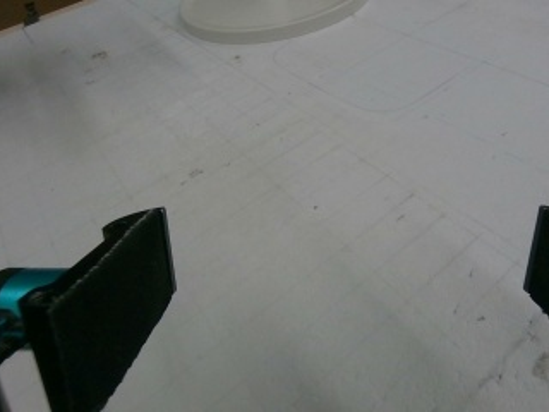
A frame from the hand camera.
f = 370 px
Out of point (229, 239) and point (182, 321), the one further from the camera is point (229, 239).
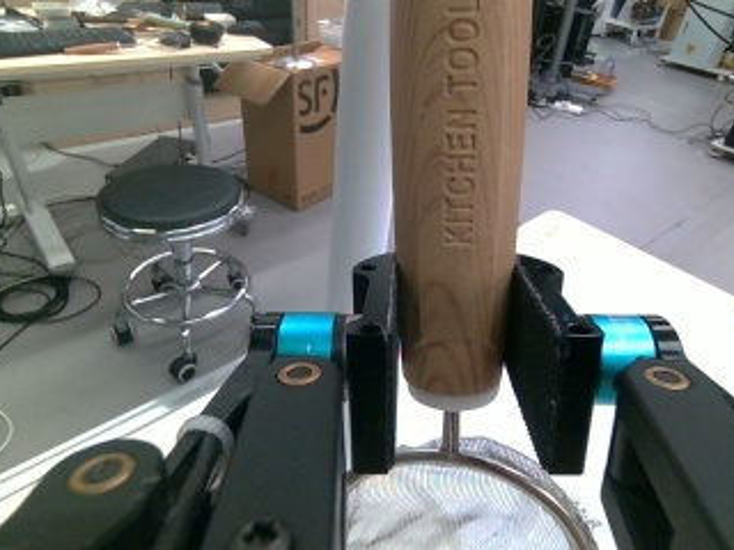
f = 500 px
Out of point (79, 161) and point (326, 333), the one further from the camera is point (79, 161).
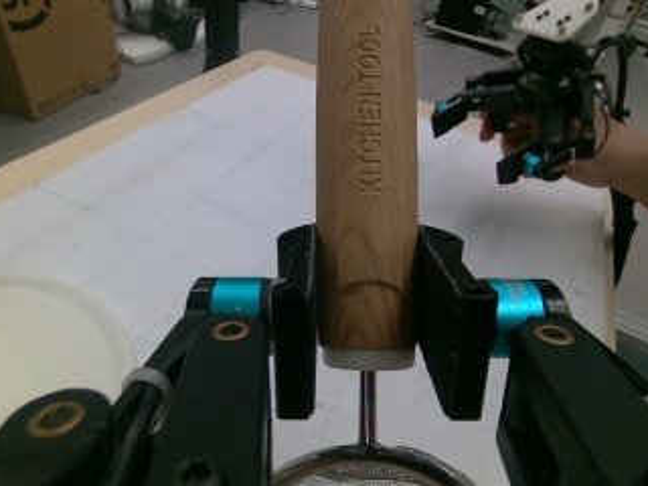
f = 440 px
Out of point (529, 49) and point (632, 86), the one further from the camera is point (632, 86).
